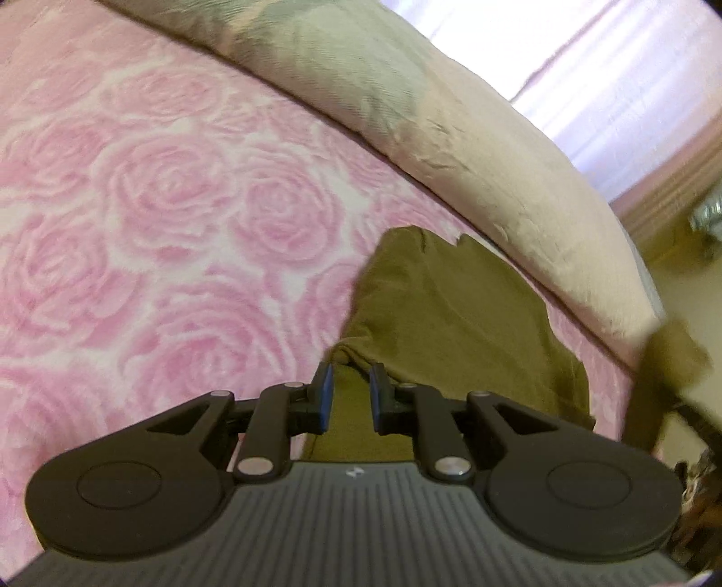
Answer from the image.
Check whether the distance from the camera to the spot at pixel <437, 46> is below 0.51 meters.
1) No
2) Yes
1
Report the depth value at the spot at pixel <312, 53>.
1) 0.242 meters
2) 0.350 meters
2
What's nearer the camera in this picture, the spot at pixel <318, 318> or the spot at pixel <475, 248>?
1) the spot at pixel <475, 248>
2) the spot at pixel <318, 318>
2
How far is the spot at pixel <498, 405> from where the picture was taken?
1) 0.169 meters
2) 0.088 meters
2
